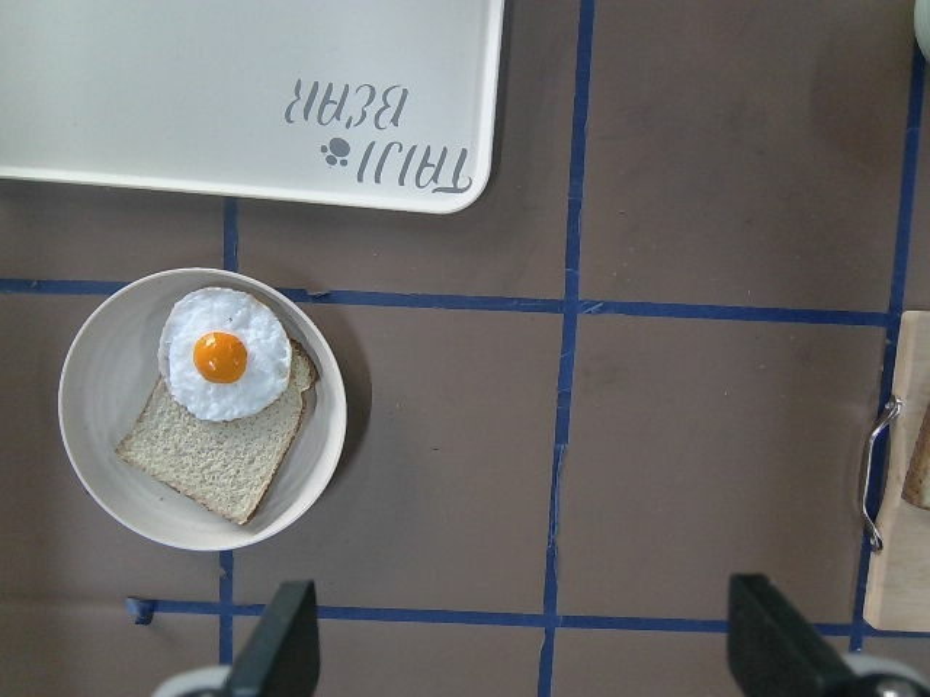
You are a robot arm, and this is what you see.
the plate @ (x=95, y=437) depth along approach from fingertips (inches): 12.4
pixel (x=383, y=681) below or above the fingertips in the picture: below
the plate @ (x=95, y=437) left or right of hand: left
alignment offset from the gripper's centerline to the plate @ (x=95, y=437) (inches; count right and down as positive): (-10.9, 1.6)
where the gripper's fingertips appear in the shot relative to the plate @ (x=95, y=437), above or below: below
